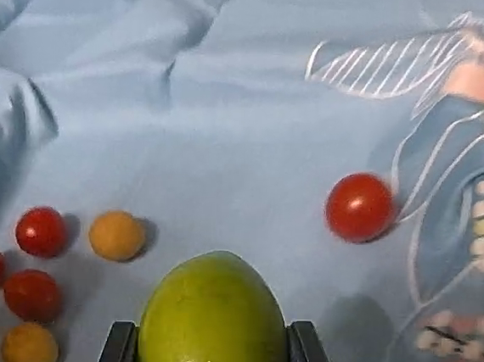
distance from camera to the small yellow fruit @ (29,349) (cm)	21.6
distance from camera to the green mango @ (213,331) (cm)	10.0
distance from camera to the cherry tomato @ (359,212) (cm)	21.8
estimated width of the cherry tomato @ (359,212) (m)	0.030
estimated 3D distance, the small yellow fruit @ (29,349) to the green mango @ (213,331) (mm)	147
